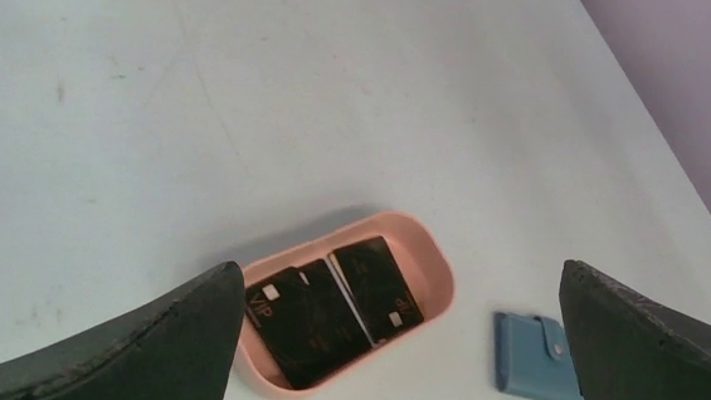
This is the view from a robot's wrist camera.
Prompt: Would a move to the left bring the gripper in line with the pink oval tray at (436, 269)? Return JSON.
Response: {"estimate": false}

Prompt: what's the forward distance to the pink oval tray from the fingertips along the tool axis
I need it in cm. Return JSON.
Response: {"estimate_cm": 18.1}

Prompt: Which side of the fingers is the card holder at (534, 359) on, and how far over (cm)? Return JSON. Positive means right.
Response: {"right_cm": 11.8}

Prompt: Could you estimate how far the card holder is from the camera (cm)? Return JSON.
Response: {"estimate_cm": 49.1}

